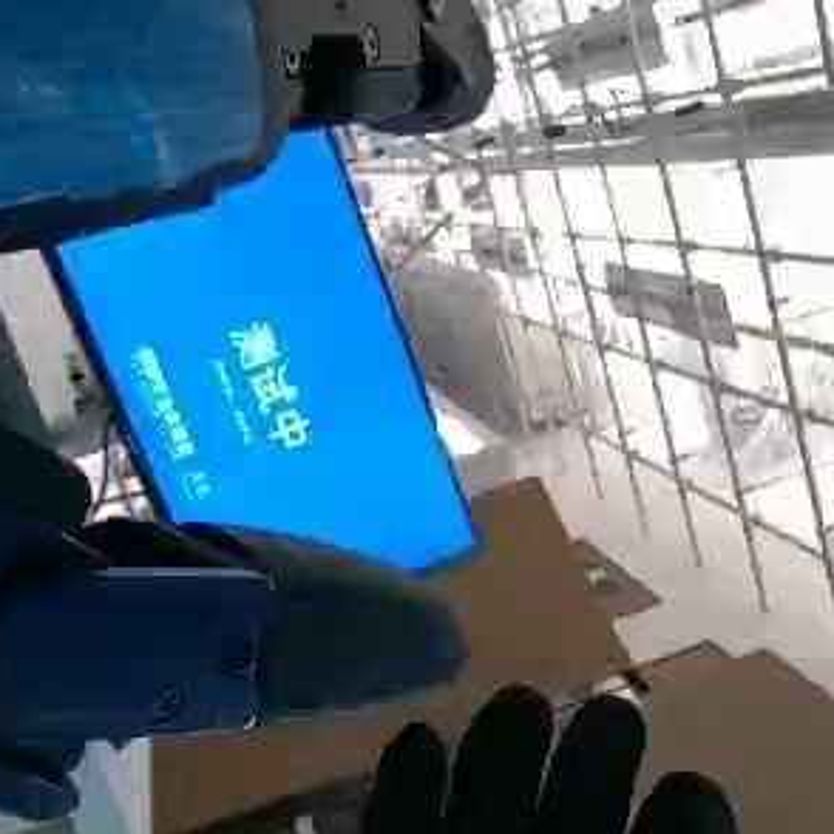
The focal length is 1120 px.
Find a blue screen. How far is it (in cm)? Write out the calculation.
Location: (276, 373)
Endpoints: (135, 451), (400, 335)
Size in the image = √((400 − 135)² + (451 − 335)²) = 289 px
Actual size ≈ 32.5 cm
Depth = focal length × actual size ÷ size in the image = 1120 × 32.5 ÷ 289 = 126.0 cm
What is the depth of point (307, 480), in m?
1.26
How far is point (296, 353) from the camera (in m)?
1.25
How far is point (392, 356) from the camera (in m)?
1.27
